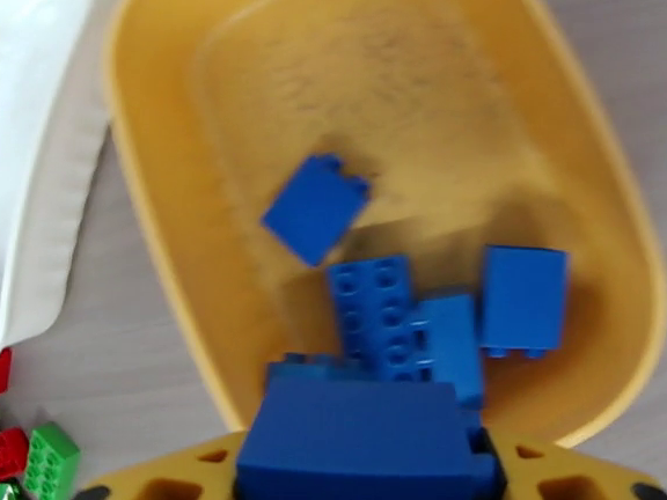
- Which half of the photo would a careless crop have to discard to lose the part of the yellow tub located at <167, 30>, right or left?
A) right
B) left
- B) left
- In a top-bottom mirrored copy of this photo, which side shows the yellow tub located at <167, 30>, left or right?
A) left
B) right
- A) left
